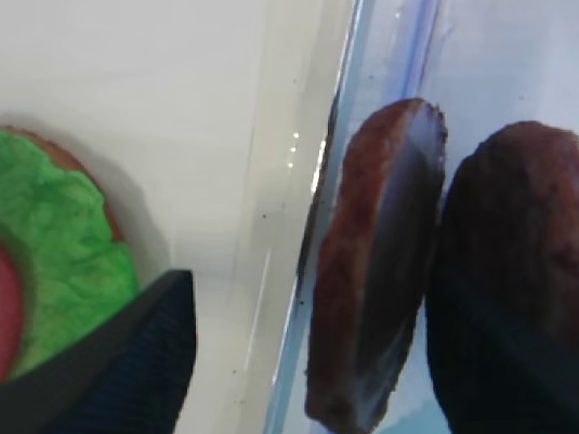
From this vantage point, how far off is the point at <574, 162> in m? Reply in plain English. The range from the camera to the point at <574, 162> is 0.116 meters.
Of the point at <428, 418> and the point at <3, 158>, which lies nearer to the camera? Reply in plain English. When the point at <428, 418> and the point at <3, 158> are compared by distance to the camera, the closer is the point at <3, 158>.
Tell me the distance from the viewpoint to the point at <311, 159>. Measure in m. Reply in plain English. The z-distance from the camera to the point at <311, 159> is 0.190 meters.
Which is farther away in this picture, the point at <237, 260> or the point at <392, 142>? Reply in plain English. Checking the point at <237, 260> against the point at <392, 142>, the farther from the camera turns out to be the point at <237, 260>.
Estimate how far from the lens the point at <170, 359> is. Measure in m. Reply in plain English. The point at <170, 359> is at a depth of 0.105 meters.
